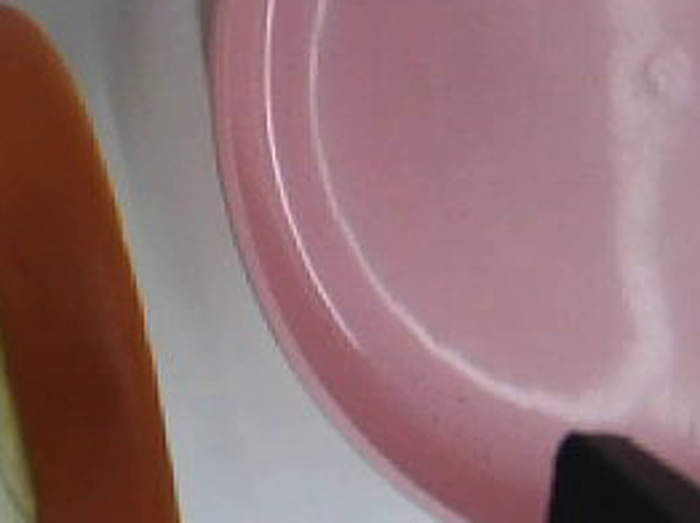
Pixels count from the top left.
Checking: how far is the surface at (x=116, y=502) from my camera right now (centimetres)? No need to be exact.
around 15 cm
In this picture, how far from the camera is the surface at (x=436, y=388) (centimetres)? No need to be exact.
around 29 cm
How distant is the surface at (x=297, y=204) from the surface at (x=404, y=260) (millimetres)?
around 28 mm
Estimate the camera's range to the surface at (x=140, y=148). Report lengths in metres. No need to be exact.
around 0.28 m
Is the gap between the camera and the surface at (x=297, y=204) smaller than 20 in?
yes
